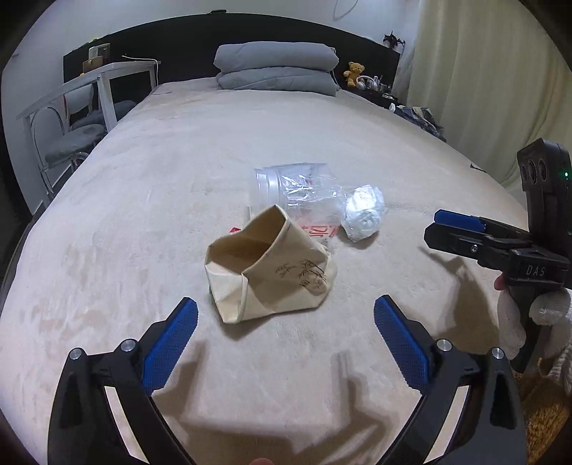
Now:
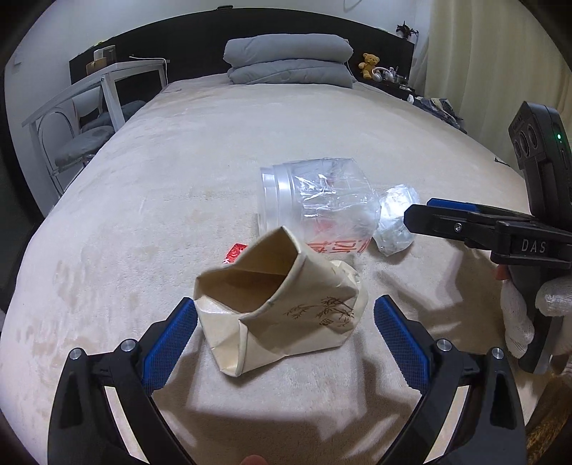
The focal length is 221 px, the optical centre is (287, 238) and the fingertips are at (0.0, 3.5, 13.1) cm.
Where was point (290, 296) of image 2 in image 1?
[279, 252]
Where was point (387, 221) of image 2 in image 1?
[353, 213]
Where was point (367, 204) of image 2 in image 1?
[336, 198]
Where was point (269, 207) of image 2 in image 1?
[261, 198]
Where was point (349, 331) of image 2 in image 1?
[322, 294]
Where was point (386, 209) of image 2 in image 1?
[352, 203]
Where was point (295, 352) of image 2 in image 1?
[281, 310]
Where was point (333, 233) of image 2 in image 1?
[309, 219]
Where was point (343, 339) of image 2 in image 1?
[318, 301]
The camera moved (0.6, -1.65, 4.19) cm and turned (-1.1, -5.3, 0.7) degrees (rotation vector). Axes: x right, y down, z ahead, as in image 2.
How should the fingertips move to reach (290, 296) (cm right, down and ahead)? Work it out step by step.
In image 1: (279, 252)
Lens distortion: small
Corrected for the turn = (279, 252) rotated by (1.1, 5.3, -0.7) degrees = (300, 248)
Disparity in y = 248 − 296 = -48 px
Pixels from centre = 248 − 238 = 10 px
Depth = (focal length × move down − pixels from centre × move ahead) / disparity = (221 × (-1.65) − 10 × 4.19) / (-48) = (-364.65 − 41.9) / (-48) = -406.55 / (-48) = 8.5 cm
Right of the camera = (x − centre x) × depth / focal length = (290 − 287) × 8.5 / 221 = 0.1 cm
Down from the camera = (y − centre y) × depth / focal length = (296 − 238) × 8.5 / 221 = 2.2 cm
From the fingertips = (right, down, depth) − fingertips = (0.1, 2.2, 8.5) − (0.0, 3.5, 13.1) = (0.1, -1.3, -4.6) cm
Would closing now pinch that exact spot? no
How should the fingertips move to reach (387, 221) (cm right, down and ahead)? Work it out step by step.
In image 1: (353, 213)
Lens distortion: small
Corrected for the turn = (353, 213) rotated by (1.1, 5.3, -0.7) degrees = (376, 207)
Disparity in y = 207 − 221 = -14 px
Pixels from centre = 207 − 238 = -31 px
Depth = (focal length × move down − pixels from centre × move ahead) / disparity = (221 × (-1.65) − (-31) × 4.19) / (-14) = (-364.65 − (-129.89)) / (-14) = -234.76 / (-14) = 16.8 cm
Right of the camera ≈ 8.2 cm
Down from the camera ≈ -1.4 cm
From the fingertips = (right, down, depth) − fingertips = (8.2, -1.4, 16.8) − (0.0, 3.5, 13.1) = (8.2, -4.9, 3.7) cm
Would closing now pinch that exact spot? no
